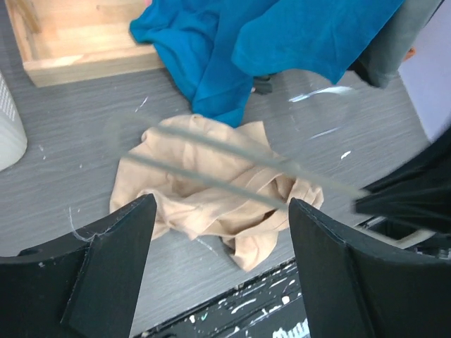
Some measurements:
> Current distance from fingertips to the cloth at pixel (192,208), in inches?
~8.5 in
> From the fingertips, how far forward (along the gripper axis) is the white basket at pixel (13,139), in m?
~0.192 m
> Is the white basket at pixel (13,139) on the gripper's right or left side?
left
